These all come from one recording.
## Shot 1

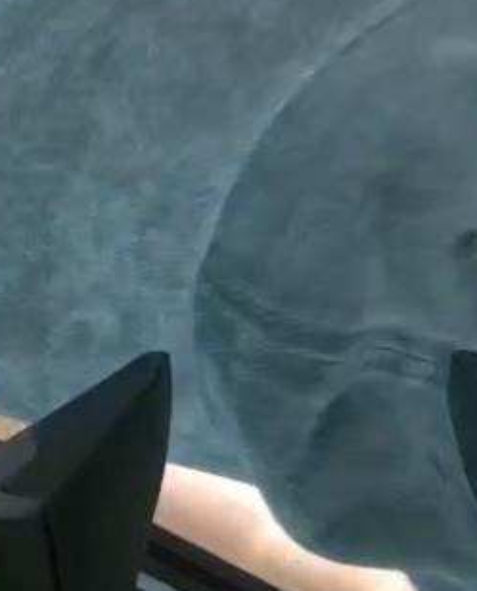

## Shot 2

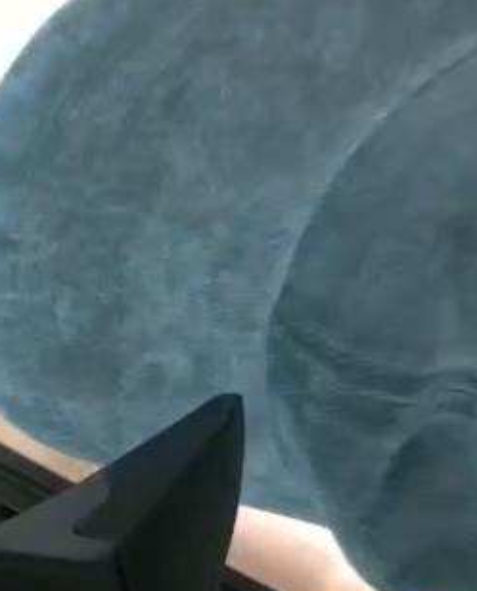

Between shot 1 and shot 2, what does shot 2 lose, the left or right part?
right
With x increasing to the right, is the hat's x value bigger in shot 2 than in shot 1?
yes
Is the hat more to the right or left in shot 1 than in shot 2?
left
